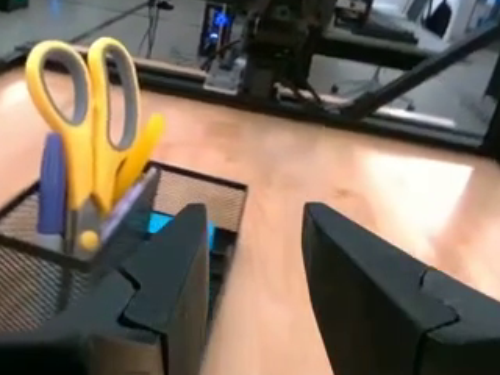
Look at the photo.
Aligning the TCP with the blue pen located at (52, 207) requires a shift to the left.
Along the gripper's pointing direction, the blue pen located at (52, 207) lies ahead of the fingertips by 12.8 cm.
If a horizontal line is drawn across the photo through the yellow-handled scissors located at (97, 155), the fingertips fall below it.
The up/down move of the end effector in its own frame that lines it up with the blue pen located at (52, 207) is 6.6 cm down.
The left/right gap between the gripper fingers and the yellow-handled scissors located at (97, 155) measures 6.8 cm to the left.
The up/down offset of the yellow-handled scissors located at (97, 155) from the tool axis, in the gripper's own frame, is 5.1 cm down.
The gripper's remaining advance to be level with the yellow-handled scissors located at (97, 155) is 15.8 cm.
